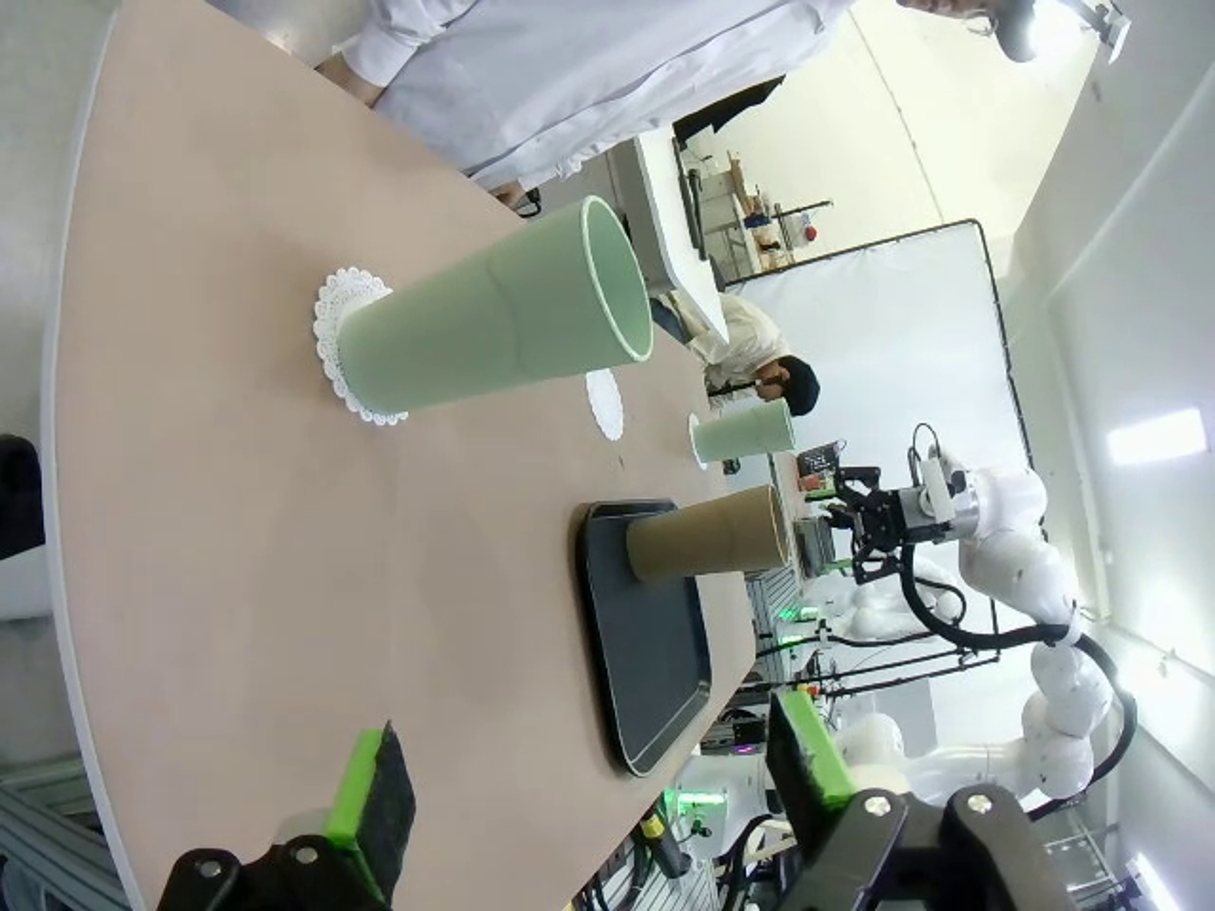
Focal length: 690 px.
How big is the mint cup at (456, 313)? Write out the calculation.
True size: about 17.2 cm
Opposite edges: (339, 339), (641, 273)
Size in the image = sqrt((641 - 339)^2 + (339 - 273)^2) = 309 px
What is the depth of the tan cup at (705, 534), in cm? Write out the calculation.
True size: about 6.9 cm
Opposite edges: (699, 505), (713, 572)
Size in the image = sqrt((713 - 699)^2 + (572 - 505)^2) = 68 px
Distance from the camera = focal length * true size / size in the image = 690 * 6.9 / 68 = 70.0 cm
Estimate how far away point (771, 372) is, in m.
2.592
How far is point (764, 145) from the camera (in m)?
4.750
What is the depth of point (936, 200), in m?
4.330
